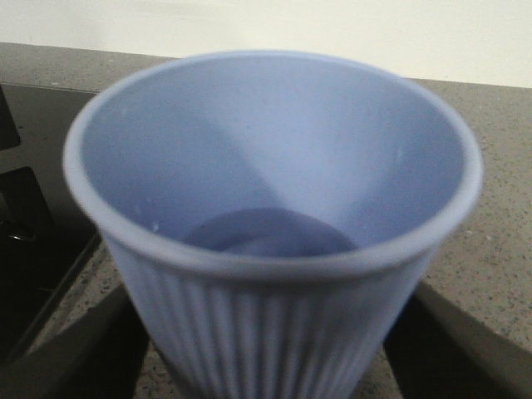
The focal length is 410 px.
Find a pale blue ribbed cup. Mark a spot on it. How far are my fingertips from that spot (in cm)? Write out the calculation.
Where the fingertips would meet: at (271, 301), depth ≈ 11.7 cm
Pale blue ribbed cup: at (196, 139), depth ≈ 11.8 cm
Forward = object depth - fingertip depth = 11.8 - 11.7 = 0.1 cm
Right of the fingertips ≈ -2.2 cm
Down from the fingertips ≈ -4.7 cm
Total distance = √(forward² + right² + down²) = √(0.1² + (-2.2)² + (-4.7)²) = 5.2 cm
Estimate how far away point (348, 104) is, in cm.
11.5
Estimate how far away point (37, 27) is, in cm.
41.3
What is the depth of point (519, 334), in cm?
17.6
